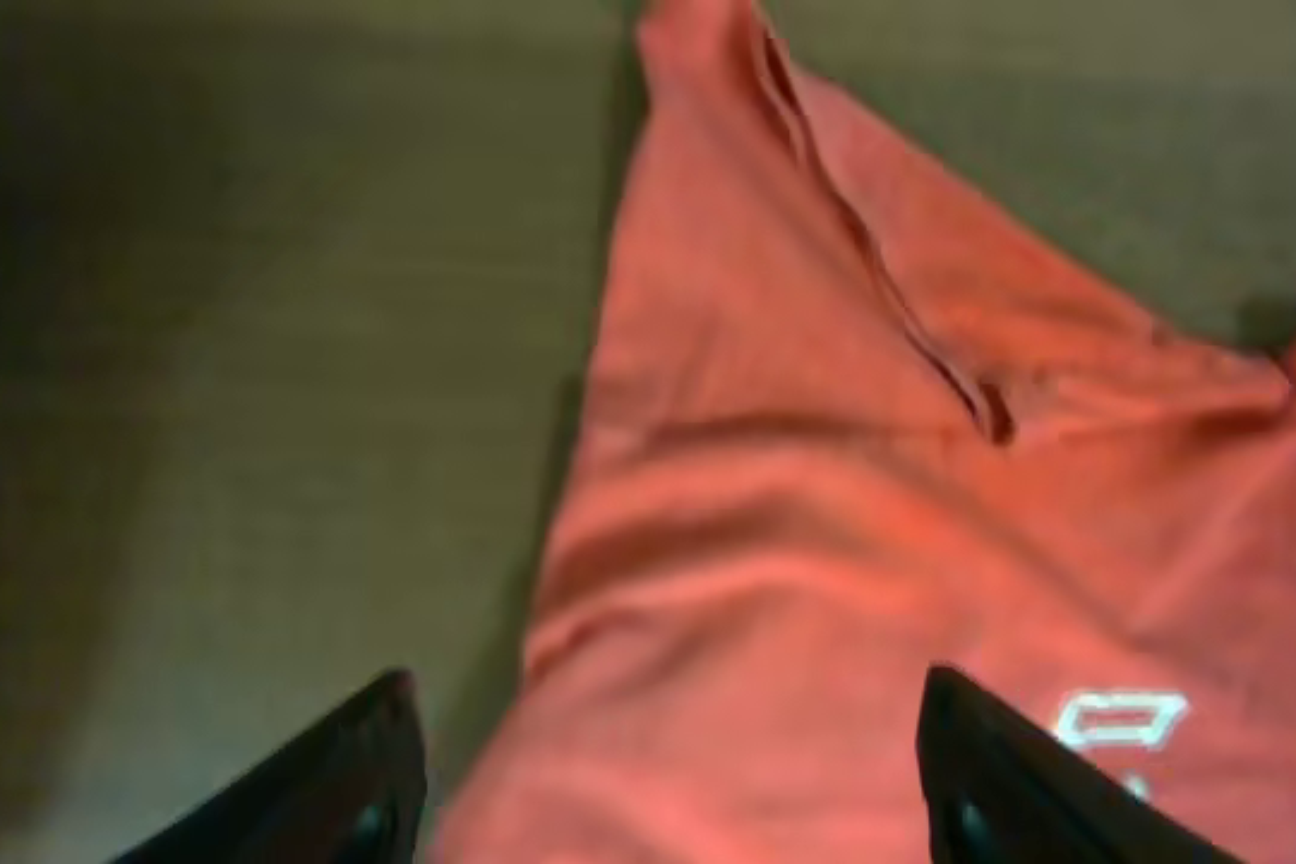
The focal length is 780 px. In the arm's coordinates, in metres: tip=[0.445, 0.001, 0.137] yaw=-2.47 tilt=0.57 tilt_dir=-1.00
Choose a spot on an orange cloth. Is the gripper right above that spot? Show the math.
Orange cloth: at (870, 481)
Where the gripper would land: (645, 593)
Offset right in the image ~ 0.071 m
Offset up in the image ~ 0.034 m
Image right, in the arm's axes = (cos(yaw), sin(yaw)) = (cos(-2.47), sin(-2.47)) = (-0.783, -0.622)
Image up, in the arm's axes = (-sin(yaw), cos(yaw)) = (0.622, -0.783)
Move = offset right * image right + offset up * image up = 0.071 * (-0.783, -0.622) + 0.034 * (0.622, -0.783) = (-0.034, -0.071) m
New position = tip + move = (0.445, 0.001) + (-0.034, -0.071) = (0.411, -0.070) m
Distance to move = sqrt((-0.034)**2 + (-0.071)**2) = 0.079 m
Lined up (within 0.02 m)? 0.079 >= 0.02, so no
